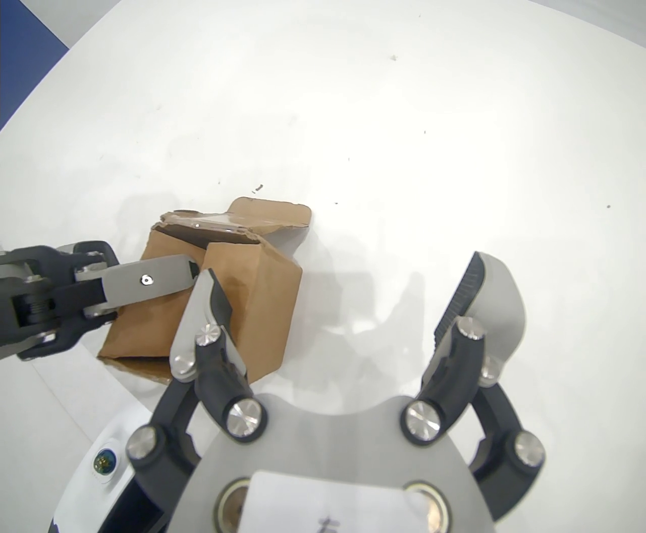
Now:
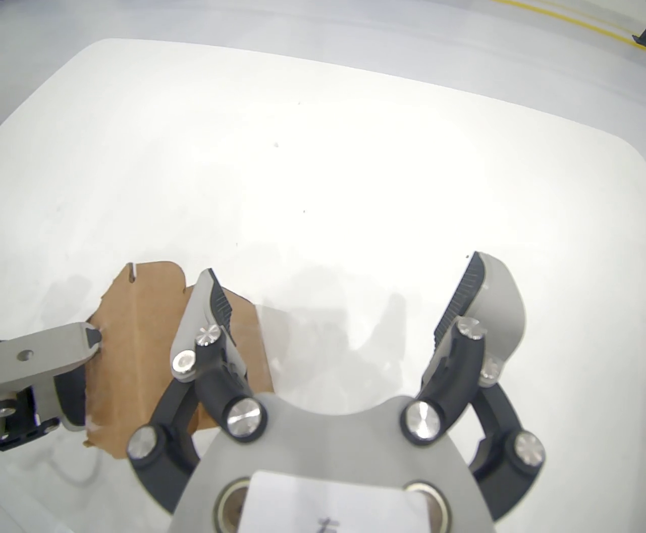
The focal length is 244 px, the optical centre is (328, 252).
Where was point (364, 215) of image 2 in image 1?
[496, 144]
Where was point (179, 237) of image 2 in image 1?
[286, 146]
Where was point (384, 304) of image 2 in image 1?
[513, 241]
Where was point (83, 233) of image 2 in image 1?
[184, 134]
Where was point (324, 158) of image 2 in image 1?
[451, 76]
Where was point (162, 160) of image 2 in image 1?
[266, 66]
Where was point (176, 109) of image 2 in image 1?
[280, 15]
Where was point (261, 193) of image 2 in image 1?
[376, 108]
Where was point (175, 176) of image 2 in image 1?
[280, 84]
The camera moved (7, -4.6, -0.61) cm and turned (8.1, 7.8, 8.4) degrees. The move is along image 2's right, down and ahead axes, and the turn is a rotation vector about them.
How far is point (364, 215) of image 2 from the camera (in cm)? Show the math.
Same point in image 1: (496, 144)
Lens distortion: small
With the camera's turn undone = (496, 144) rotated by (-8.1, -7.8, -8.4) degrees = (431, 171)
Parallax in x = 431 − 364 = 67 px
Pixels from centre = 431 − 328 = 103 px
Depth = (focal length × move right − pixels from centre × move ahead) ÷ parallax = (244 × 7 − 103 × (-0.61)) ÷ 67 = (1708 − (-62.83)) ÷ 67 = 1770.83 ÷ 67 = 26.4 cm
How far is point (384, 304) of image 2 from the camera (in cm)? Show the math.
Same point in image 1: (513, 241)
Lens distortion: small
With the camera's turn undone = (513, 241) rotated by (-8.1, -7.8, -8.4) degrees = (464, 253)
Parallax in x = 464 − 384 = 80 px
Pixels from centre = 464 − 328 = 136 px
Depth = (focal length × move right − pixels from centre × move ahead) ÷ parallax = (244 × 7 − 136 × (-0.61)) ÷ 80 = (1708 − (-82.96)) ÷ 80 = 1790.96 ÷ 80 = 22.4 cm
